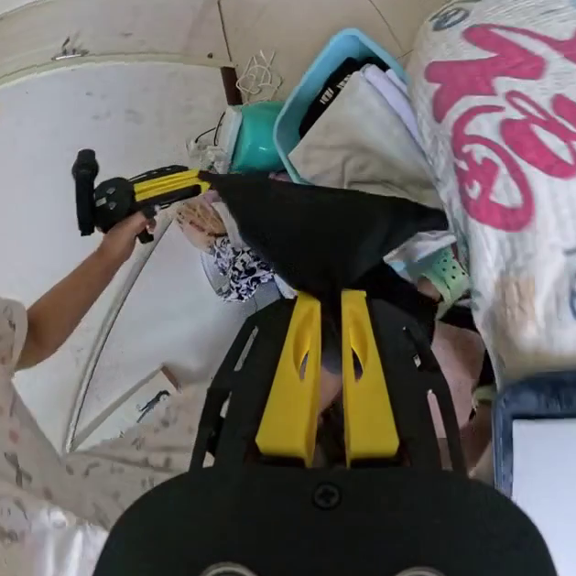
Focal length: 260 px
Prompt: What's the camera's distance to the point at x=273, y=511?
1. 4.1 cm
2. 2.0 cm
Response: 1

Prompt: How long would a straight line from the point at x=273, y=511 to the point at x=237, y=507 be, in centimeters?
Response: 0.8 cm.

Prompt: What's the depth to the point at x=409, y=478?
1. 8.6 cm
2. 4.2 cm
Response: 2

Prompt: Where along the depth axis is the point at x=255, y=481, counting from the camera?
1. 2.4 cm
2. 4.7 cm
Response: 2

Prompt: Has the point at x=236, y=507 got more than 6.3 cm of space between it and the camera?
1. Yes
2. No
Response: 2

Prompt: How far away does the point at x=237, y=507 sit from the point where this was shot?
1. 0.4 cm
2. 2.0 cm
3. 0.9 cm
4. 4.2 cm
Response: 4

